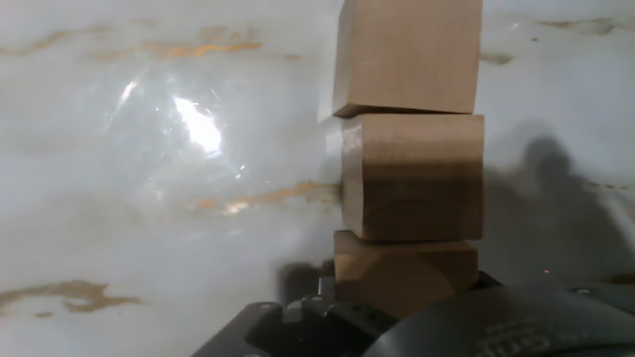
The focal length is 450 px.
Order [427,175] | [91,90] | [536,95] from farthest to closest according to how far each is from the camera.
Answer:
[536,95], [91,90], [427,175]

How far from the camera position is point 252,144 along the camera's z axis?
25.5cm

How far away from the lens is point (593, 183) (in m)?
0.28

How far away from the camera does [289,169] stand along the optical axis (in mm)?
259

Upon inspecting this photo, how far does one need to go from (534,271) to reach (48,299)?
0.28m

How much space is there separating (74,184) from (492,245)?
243 millimetres

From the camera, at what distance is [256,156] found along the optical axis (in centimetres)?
25.6

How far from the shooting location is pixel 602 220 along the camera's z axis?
28.4 cm

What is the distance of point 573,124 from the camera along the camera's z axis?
0.28 metres

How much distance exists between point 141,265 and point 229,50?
0.13 meters

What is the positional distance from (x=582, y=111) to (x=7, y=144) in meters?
0.33

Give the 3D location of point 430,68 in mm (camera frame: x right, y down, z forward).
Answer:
(48, -50, 203)

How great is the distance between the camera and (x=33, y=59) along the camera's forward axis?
23.9 centimetres

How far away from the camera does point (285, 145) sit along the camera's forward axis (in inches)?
10.15

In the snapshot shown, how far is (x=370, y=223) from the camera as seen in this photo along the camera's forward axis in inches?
7.74

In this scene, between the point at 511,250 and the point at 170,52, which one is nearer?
the point at 170,52

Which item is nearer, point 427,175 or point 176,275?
point 427,175

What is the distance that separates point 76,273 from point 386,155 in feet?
0.59

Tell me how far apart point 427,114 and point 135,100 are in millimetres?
156

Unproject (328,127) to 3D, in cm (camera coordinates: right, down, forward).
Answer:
(0.3, -3.1, 26.0)

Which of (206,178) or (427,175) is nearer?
(427,175)

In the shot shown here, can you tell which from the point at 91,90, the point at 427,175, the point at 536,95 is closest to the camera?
the point at 427,175

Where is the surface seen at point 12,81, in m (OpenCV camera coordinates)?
(-0.165, -0.052, 0.238)
